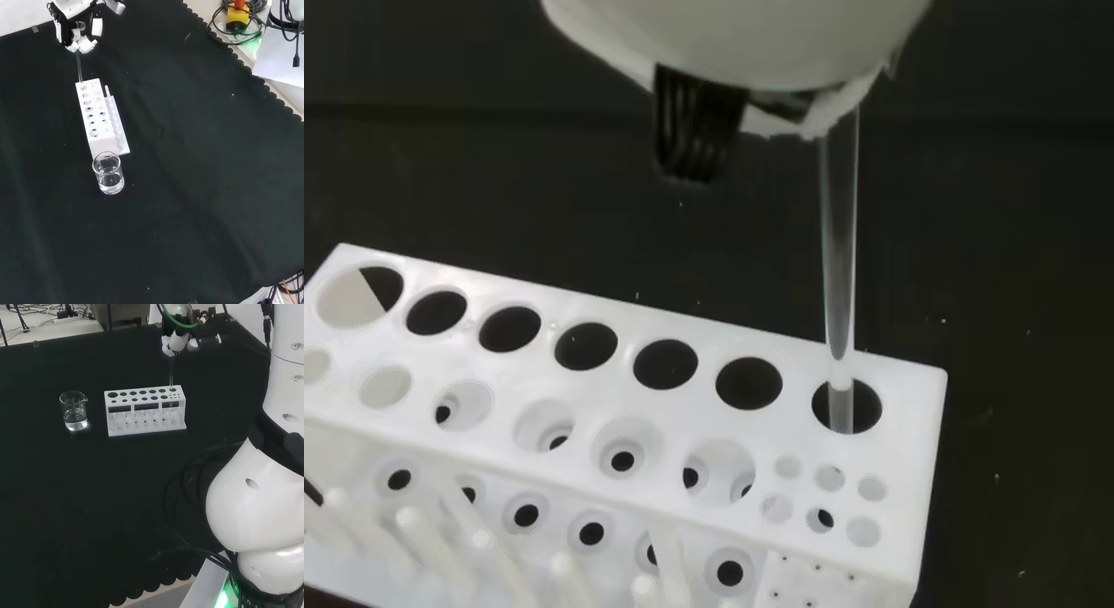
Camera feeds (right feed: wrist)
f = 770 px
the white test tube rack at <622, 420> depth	24.1 cm.
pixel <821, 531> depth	21.7 cm.
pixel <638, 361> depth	25.9 cm.
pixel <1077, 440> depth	32.4 cm.
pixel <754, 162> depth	44.0 cm.
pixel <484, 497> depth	31.8 cm.
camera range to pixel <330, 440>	30.3 cm.
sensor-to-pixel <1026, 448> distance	32.2 cm.
